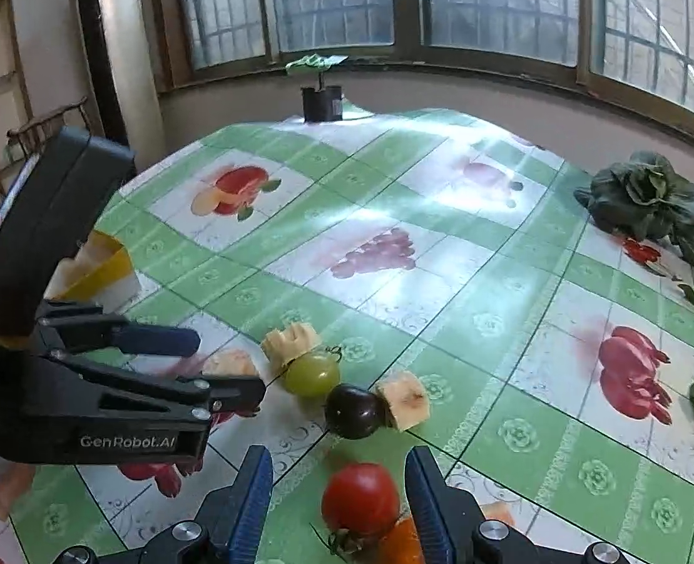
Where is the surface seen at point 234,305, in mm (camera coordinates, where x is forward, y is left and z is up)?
(273, 81, -15)

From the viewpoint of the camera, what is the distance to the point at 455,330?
0.24 meters

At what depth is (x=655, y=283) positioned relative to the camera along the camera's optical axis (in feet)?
0.94

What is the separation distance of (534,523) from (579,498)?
0.03m

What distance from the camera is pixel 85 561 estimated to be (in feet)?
0.16

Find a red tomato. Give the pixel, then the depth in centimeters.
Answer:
[361, 501], 12.5 centimeters

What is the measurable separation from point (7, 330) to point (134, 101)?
6.678 ft

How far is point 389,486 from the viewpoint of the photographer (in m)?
0.13

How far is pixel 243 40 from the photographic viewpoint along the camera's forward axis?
170.8 centimetres

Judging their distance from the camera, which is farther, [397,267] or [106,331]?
[397,267]

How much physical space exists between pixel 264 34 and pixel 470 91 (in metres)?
0.98

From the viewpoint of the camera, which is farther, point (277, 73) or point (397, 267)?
point (277, 73)

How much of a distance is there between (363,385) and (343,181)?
269 mm

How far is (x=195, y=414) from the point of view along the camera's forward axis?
0.406ft

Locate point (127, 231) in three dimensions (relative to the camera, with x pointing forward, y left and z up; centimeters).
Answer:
(38.1, 24.1, 6.7)

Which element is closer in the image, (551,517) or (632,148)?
(551,517)

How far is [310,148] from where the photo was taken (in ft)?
1.46

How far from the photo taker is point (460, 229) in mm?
351
